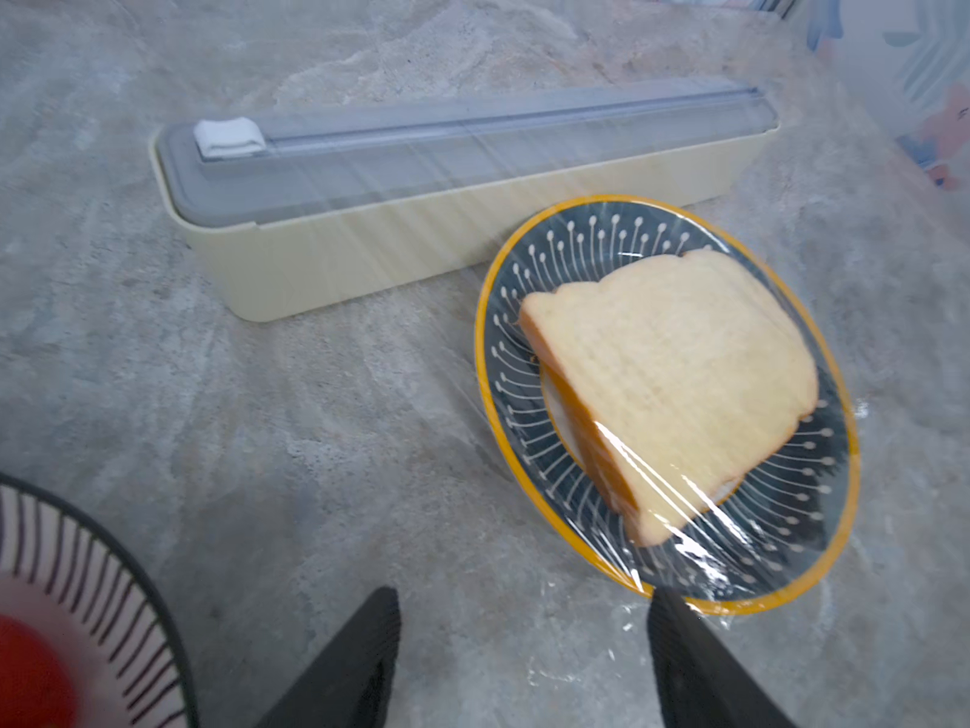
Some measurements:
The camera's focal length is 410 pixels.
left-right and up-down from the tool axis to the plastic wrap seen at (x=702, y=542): 7.2 cm right, 4.6 cm down
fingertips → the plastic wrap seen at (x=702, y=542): 10.3 cm
